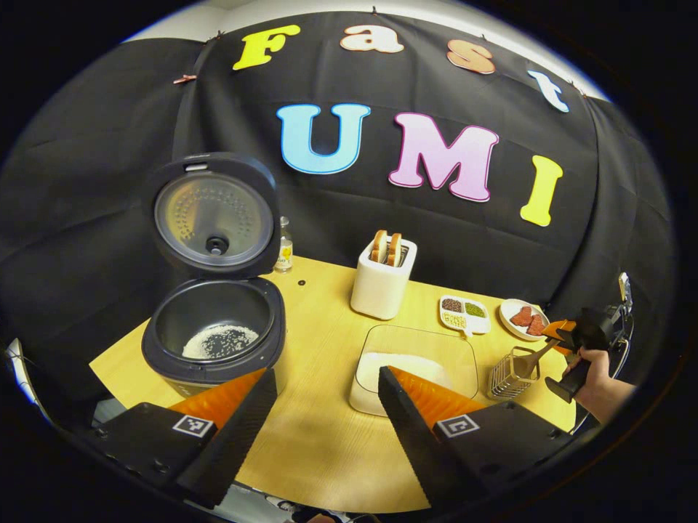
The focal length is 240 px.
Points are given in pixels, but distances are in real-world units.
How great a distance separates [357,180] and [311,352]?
61.3 cm

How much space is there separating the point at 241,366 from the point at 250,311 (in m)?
0.17

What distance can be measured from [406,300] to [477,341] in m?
0.26

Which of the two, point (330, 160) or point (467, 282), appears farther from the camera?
point (467, 282)

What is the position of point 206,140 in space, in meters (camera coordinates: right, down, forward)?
(-0.584, -0.591, 0.714)

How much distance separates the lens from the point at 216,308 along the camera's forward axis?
0.40 metres

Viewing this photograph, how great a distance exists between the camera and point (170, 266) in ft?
2.75

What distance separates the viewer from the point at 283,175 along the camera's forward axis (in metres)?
0.78

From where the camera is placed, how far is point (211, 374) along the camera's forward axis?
221 millimetres

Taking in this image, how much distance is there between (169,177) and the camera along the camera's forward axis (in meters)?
0.23

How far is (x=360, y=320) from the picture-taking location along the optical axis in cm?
57.4

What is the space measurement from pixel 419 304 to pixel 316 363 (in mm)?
365

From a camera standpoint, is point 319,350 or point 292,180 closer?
point 319,350

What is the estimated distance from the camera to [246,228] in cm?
35.3

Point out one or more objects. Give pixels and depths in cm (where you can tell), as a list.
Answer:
- rice cooker [215, 330]: 39.7 cm
- white toaster [382, 280]: 52.3 cm
- wooden spoon [535, 356]
- wire chopstick holder [510, 370]
- small bottle [284, 250]

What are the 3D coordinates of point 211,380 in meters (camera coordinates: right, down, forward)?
(-0.166, 0.167, 0.213)

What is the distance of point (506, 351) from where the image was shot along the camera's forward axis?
46.7cm
